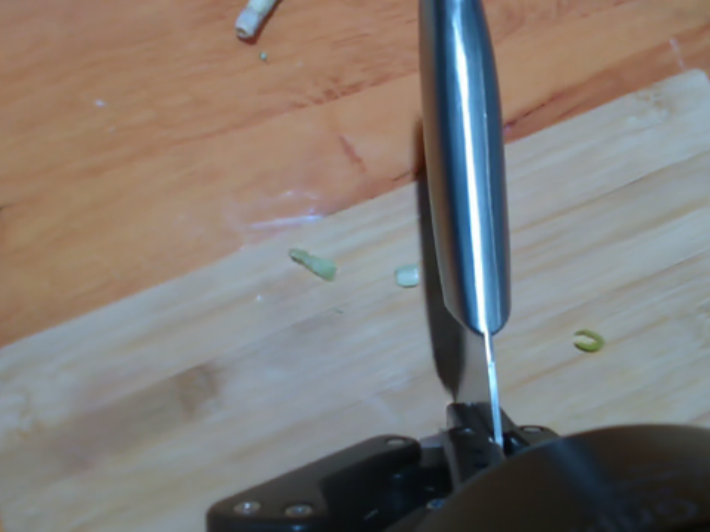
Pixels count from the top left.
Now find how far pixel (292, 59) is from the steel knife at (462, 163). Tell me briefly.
~157 mm
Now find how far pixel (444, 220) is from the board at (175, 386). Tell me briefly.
~134 mm
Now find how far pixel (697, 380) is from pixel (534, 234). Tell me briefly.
~85 mm
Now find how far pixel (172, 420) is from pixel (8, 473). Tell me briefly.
~62 mm
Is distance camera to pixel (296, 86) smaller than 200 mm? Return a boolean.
False
